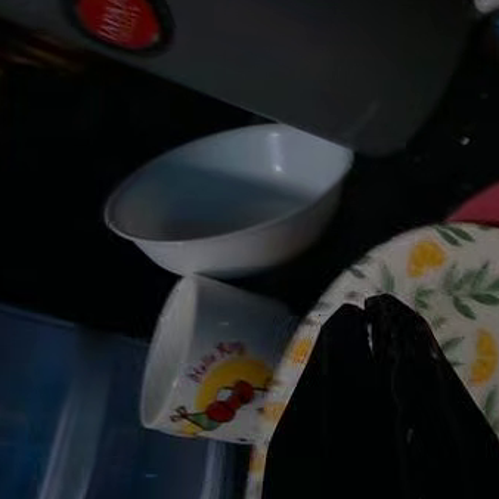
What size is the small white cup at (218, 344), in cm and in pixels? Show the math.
Real size ≈ 8.3 cm
Edges: (188, 436), (238, 288)
Size in the image = √((238 − 188)² + (436 − 288)²) = 156 px
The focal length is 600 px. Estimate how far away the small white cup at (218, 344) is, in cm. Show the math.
Depth = focal length × real size ÷ size in the image = 600 × 8.3 ÷ 156 = 31.9 cm
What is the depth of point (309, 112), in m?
0.307
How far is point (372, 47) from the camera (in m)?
0.286
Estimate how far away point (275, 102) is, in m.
0.300
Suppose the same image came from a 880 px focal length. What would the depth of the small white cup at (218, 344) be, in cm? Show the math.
Depth = focal length × real size ÷ size in the image = 880 × 8.3 ÷ 156 = 46.8 cm
